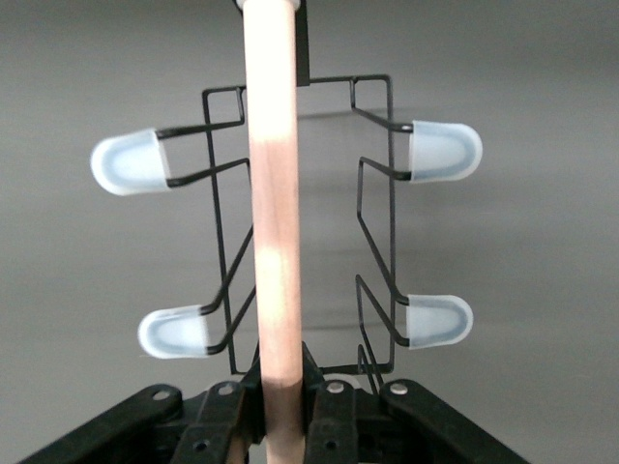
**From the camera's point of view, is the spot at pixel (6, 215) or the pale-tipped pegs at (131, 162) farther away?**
spot at pixel (6, 215)

